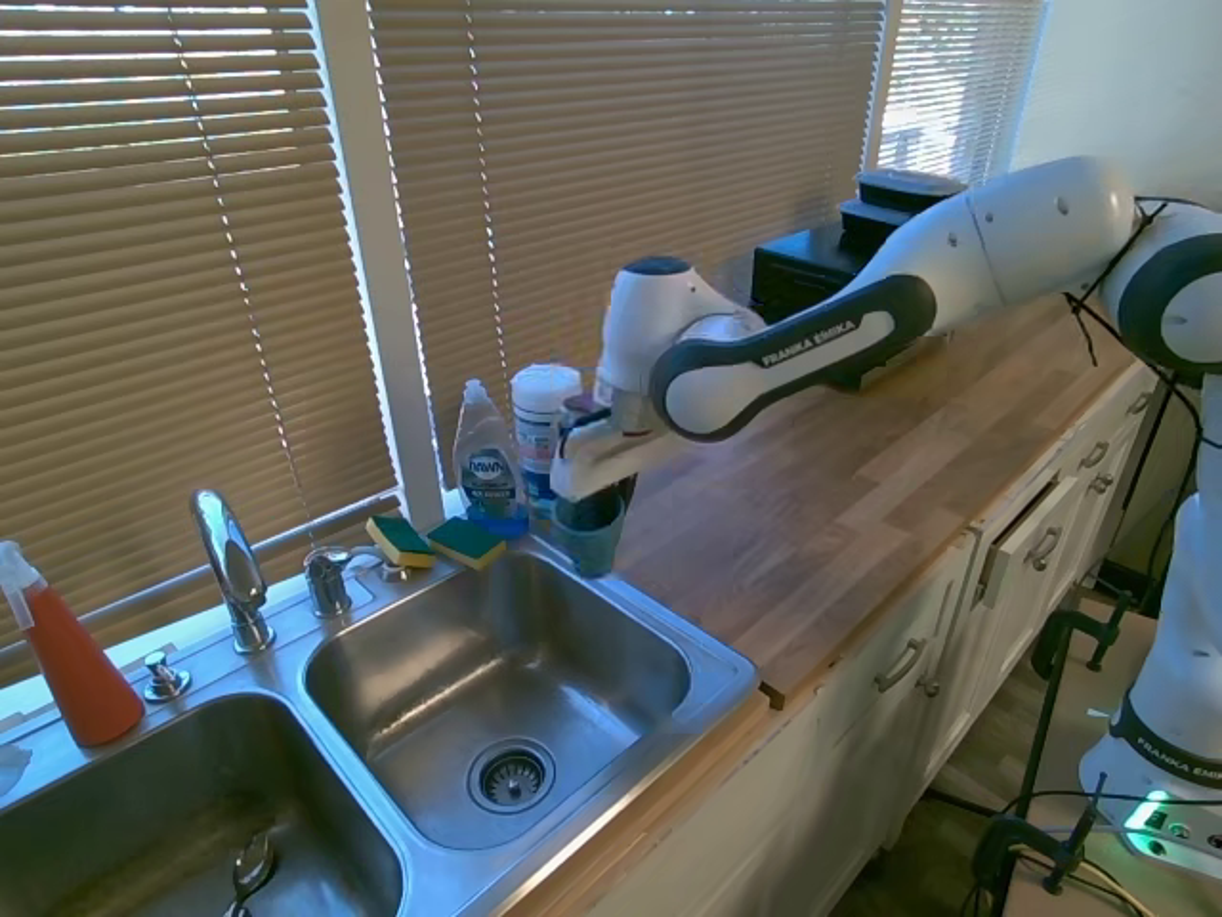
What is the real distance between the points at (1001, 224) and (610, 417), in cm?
41.5
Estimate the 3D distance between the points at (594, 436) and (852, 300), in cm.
30.4
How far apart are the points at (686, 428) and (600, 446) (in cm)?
14.1
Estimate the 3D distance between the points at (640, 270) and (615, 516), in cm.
31.6
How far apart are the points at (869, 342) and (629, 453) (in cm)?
31.9
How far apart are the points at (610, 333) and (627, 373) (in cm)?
4.6
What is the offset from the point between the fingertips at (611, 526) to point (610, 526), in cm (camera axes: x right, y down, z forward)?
-0.2, -0.1, -1.1
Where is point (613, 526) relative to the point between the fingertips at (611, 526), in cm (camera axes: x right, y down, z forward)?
0.2, -0.2, -1.7
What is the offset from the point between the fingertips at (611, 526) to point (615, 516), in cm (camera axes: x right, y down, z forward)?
0.5, -1.4, -2.5
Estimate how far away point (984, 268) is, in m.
0.637
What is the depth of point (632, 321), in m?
0.784
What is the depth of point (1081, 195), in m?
0.607
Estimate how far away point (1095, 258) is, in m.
0.631
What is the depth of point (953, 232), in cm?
64.2
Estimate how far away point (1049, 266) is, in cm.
63.3
